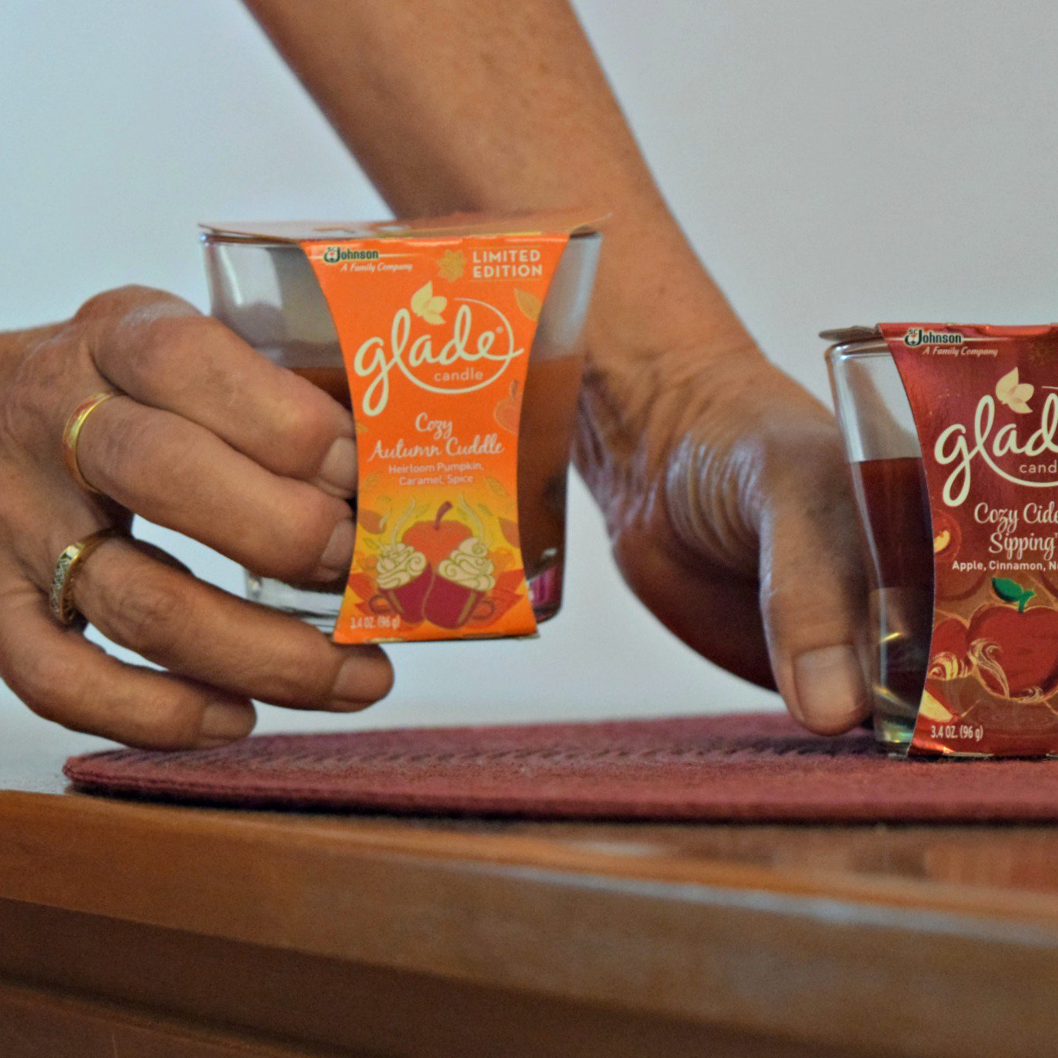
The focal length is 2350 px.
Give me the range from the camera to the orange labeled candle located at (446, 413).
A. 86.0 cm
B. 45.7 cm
B
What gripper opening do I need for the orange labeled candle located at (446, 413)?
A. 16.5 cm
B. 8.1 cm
B
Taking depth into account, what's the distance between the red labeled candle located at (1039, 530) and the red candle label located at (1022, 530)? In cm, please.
0.3 cm
